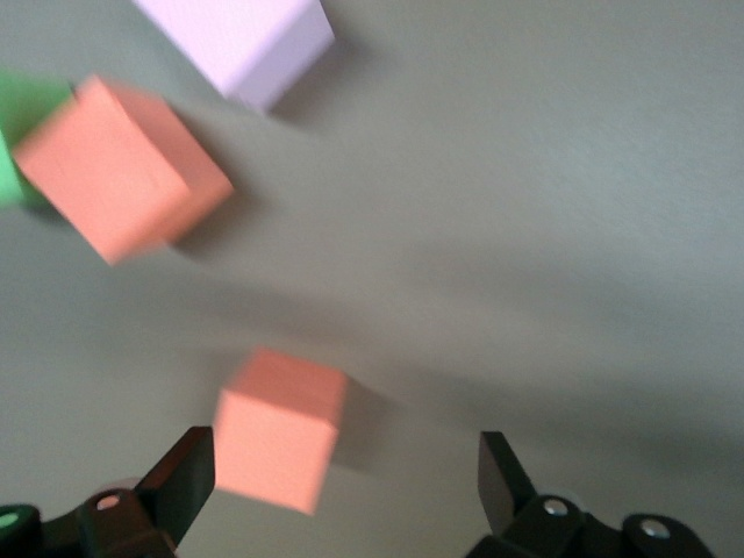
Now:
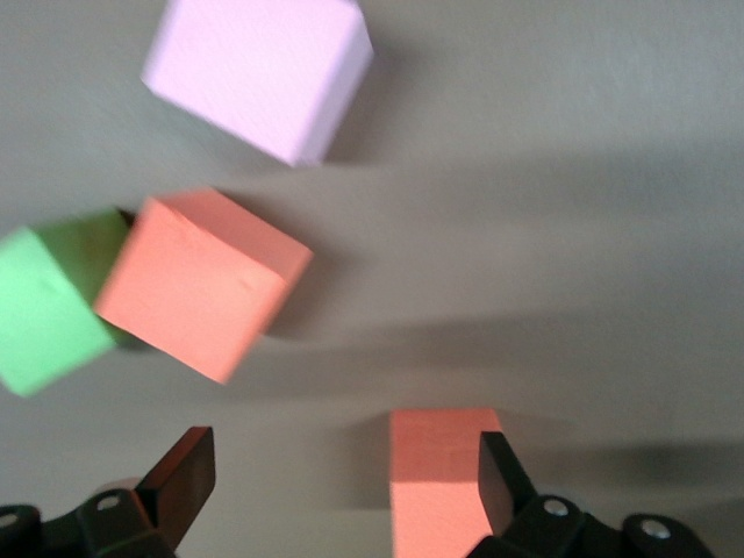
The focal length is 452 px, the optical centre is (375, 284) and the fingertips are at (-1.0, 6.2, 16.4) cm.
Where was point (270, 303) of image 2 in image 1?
[171, 206]
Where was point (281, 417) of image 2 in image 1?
[156, 319]
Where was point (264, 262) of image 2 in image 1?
[177, 168]
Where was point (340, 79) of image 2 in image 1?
[288, 44]
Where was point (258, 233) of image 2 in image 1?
[185, 146]
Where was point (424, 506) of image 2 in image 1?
[252, 425]
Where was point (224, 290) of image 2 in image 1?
[135, 179]
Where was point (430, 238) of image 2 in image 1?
[337, 209]
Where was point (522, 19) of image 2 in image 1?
[459, 54]
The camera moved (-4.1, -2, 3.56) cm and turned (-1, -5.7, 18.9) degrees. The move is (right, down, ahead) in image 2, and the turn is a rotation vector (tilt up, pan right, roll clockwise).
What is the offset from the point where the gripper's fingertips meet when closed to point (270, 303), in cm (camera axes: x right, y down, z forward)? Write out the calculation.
In image 1: (171, 206)
Lens distortion: small
With the camera's turn undone = (171, 206) rotated by (1, 5.7, -18.9) degrees = (207, 262)
Shift in x = 207 - 270 = -63 px
Pixels from centre = 207 - 375 = -168 px
Depth = (focal length × move right - pixels from centre × move ahead) / shift = (452 × (-4.1) - (-168) × 3.56) / (-63) = (-1853.2 - (-598.08)) / (-63) = -1255.12 / (-63) = 19.9 cm
Right of the camera = (x - centre x) × depth / focal length = (270 - 375) × 19.9 / 452 = -4.6 cm
Down from the camera = (y - centre y) × depth / focal length = (303 - 284) × 19.9 / 452 = 0.8 cm
From the fingertips = (right, down, depth) - fingertips = (-4.6, 0.8, 19.9) - (-1.0, 6.2, 16.4) = (-3.6, -5.4, 3.5) cm
If I closed now, would that point be between the fingertips? no
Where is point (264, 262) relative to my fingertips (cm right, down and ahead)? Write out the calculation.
In image 1: (177, 168)
Lens distortion: small
With the camera's turn undone = (177, 168) rotated by (1, 5.7, -18.9) degrees = (201, 225)
Shift in x = 201 - 264 = -63 px
Pixels from centre = 201 - 375 = -174 px
Depth = (focal length × move right - pixels from centre × move ahead) / shift = (452 × (-4.1) - (-174) × 3.56) / (-63) = (-1853.2 - (-619.44)) / (-63) = -1233.76 / (-63) = 19.6 cm
Right of the camera = (x - centre x) × depth / focal length = (264 - 375) × 19.6 / 452 = -4.8 cm
Down from the camera = (y - centre y) × depth / focal length = (262 - 284) × 19.6 / 452 = -1.0 cm
From the fingertips = (right, down, depth) - fingertips = (-4.8, -1.0, 19.6) - (-1.0, 6.2, 16.4) = (-3.8, -7.2, 3.2) cm
If I closed now, would that point be between the fingertips? no
